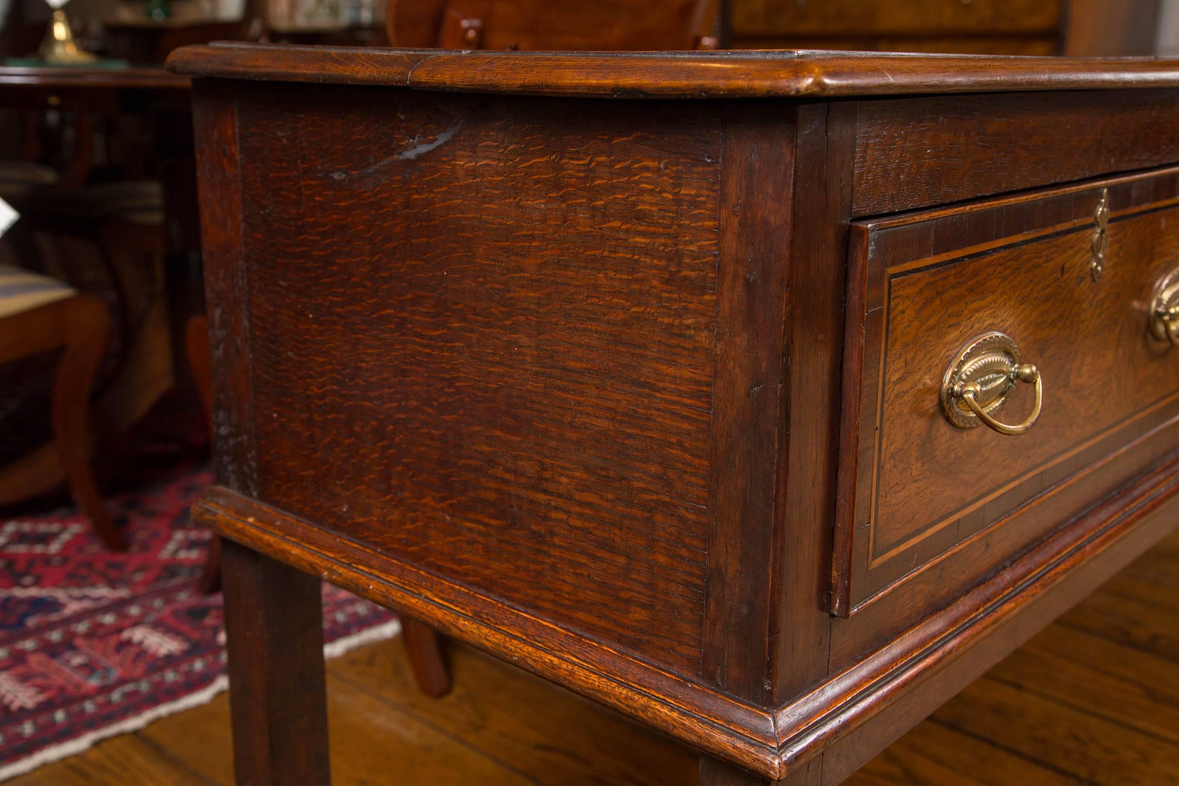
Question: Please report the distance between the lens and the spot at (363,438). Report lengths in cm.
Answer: 106.0

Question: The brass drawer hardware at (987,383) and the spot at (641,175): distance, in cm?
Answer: 23.4

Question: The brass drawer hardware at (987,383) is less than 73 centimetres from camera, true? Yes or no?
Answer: no

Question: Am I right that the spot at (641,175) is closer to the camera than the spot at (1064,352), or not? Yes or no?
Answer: yes

